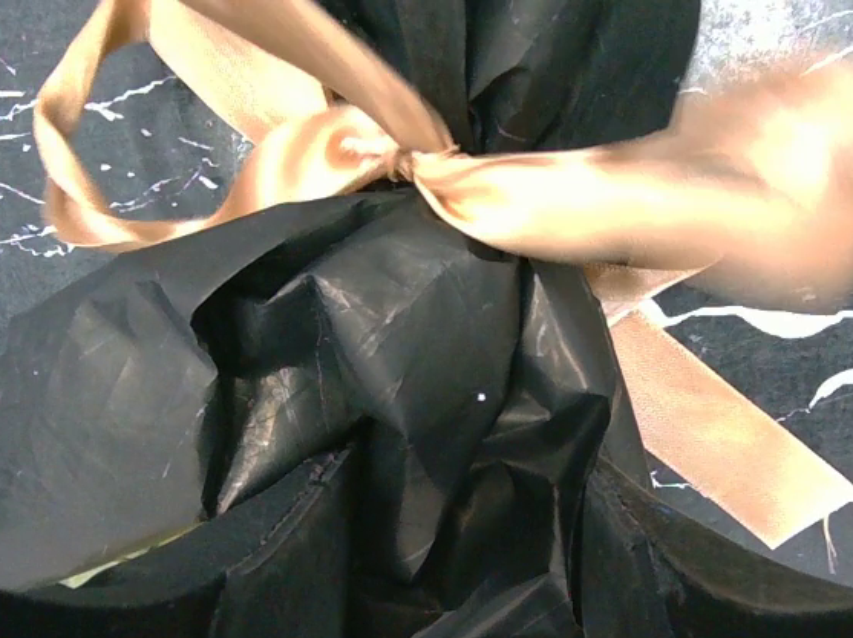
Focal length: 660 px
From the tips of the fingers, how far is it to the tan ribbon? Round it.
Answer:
Looks like 8 cm.
